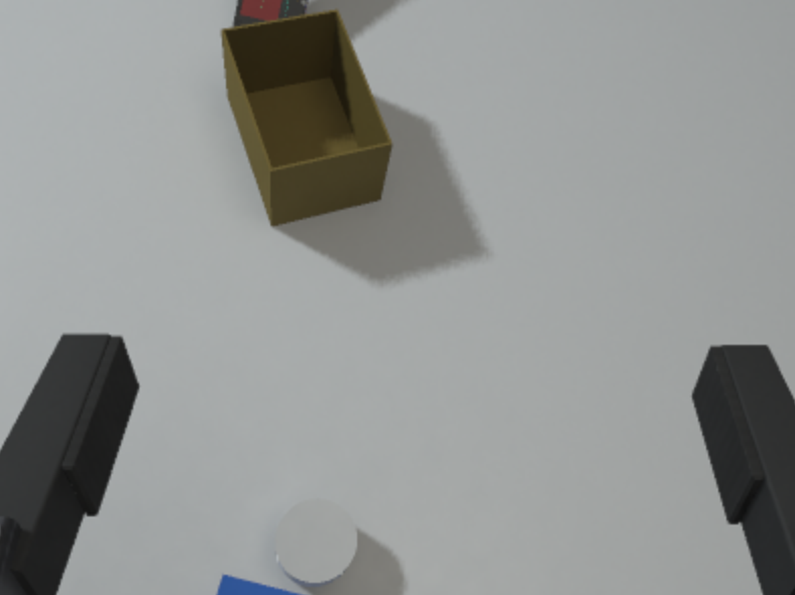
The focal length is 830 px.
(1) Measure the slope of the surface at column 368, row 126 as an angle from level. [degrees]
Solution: Approx. 90 degrees
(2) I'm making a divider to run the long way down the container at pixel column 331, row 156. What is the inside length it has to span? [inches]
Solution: Approx. 3.7 inches
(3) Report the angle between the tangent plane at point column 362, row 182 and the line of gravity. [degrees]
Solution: Approx. 0 degrees
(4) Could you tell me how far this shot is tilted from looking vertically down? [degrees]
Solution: Approx. 25 degrees
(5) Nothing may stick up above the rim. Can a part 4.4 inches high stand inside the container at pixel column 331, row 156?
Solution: No
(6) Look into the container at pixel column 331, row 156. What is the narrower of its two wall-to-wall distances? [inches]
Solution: Approx. 2.6 inches
